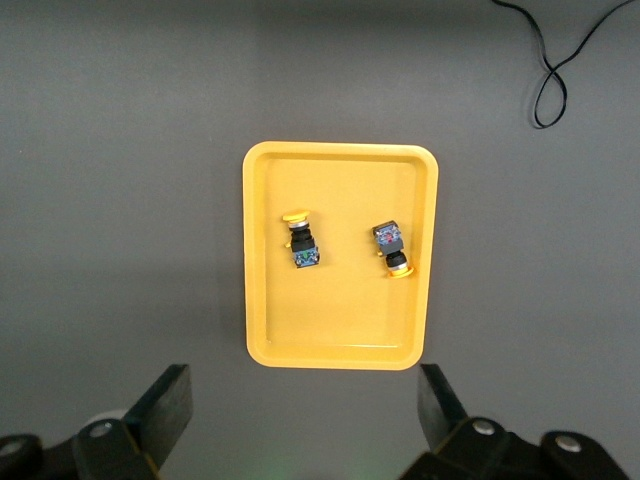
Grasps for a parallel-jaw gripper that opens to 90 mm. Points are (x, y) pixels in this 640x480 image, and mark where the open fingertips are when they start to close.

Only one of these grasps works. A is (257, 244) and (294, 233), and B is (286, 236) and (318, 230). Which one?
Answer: B

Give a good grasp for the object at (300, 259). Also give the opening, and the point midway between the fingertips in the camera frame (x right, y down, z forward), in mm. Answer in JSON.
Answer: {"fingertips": [[285, 241], [321, 233]], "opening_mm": 54, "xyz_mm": [-29, -6, 564]}

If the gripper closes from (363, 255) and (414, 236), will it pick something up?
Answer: Yes

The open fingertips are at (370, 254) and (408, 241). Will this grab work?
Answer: Yes

